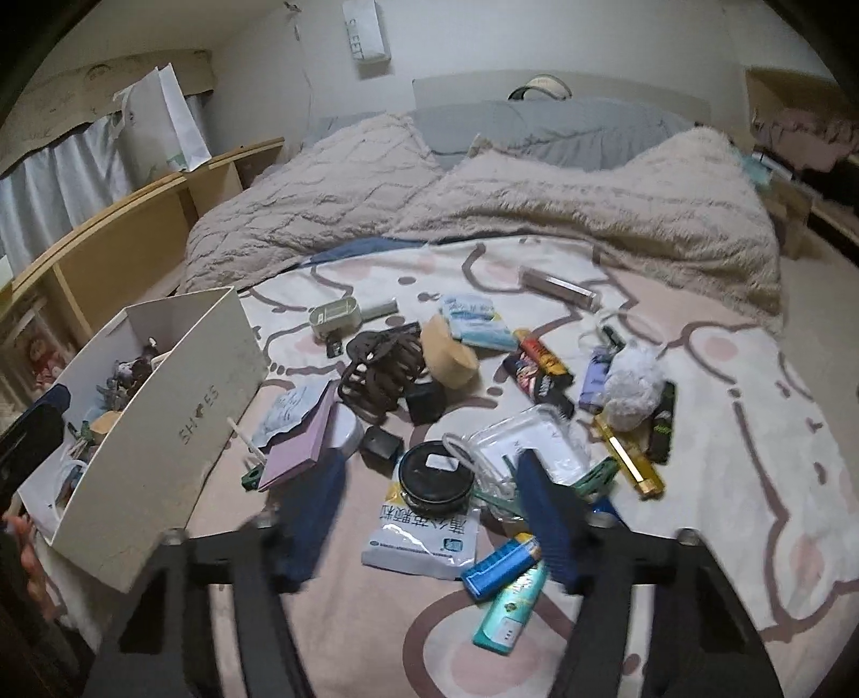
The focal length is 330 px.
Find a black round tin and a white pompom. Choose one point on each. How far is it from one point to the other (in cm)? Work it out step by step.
Black round tin: at (436, 478), depth ≈ 19.5 cm
White pompom: at (634, 387), depth ≈ 19.5 cm
Offset across the image ≈ 14.4 cm
Depth offset = 19.5 - 19.5 = 0.0 cm
Straight-line distance = sqrt(offset across the image^2 + depth offset^2) = sqrt(14.4^2 + 0.0^2) = 14.4 cm
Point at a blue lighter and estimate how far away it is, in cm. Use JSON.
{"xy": [500, 564], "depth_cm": 15.5}
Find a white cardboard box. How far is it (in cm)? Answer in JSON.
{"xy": [177, 408], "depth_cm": 21.5}
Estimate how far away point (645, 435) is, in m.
0.202
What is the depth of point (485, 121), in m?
0.673
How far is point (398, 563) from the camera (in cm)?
17.2
